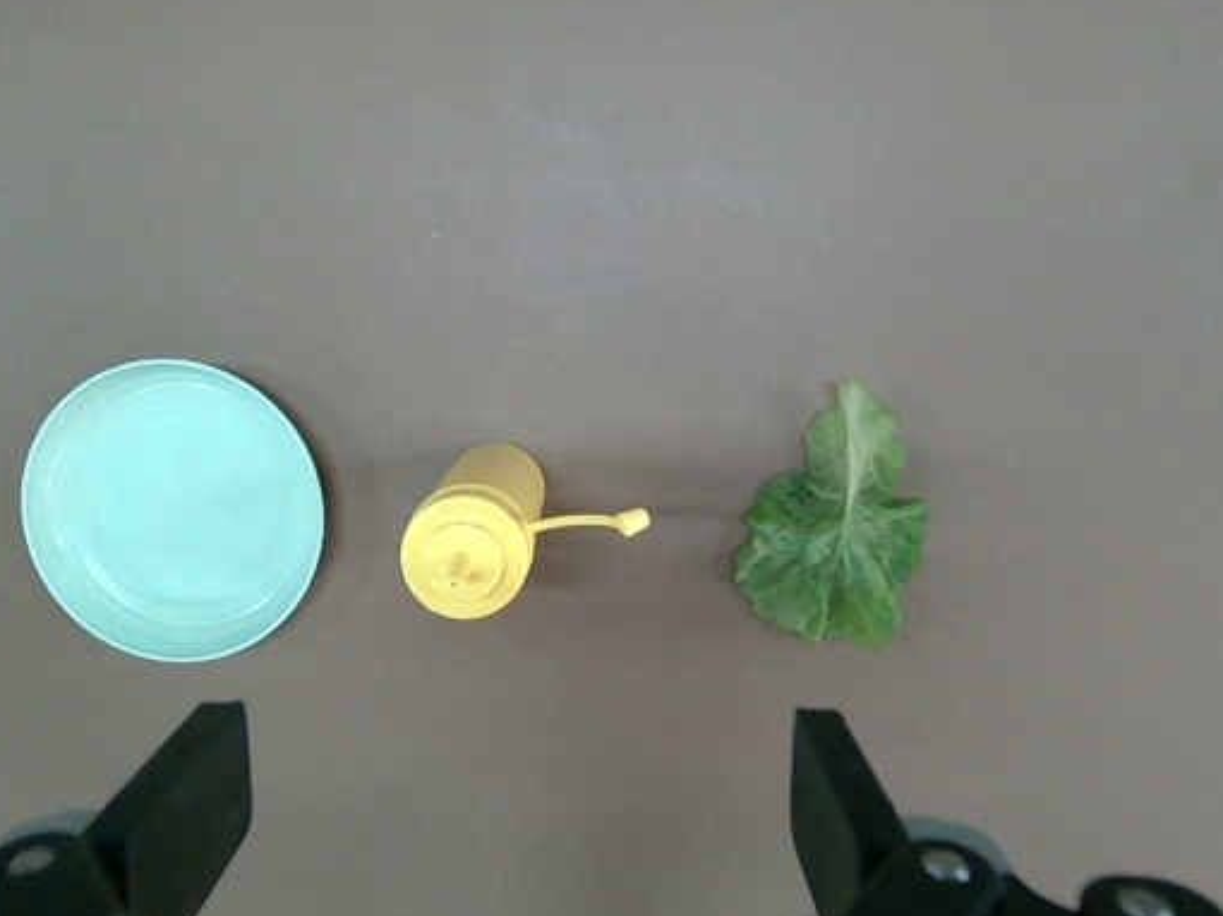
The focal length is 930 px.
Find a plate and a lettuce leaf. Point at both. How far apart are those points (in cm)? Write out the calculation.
Plate: at (171, 497), depth ≈ 61.1 cm
Lettuce leaf: at (828, 557), depth ≈ 58.7 cm
Offset across the image ≈ 42.9 cm
Depth offset = 61.1 - 58.7 = 2.4 cm
Total distance = sqrt(offset across the image^2 + depth offset^2) = sqrt(42.9^2 + 2.4^2) = 43.0 cm
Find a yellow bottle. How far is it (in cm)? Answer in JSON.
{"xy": [466, 557], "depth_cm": 44.0}
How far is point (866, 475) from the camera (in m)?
0.576
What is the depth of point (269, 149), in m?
0.591
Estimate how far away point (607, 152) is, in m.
0.582
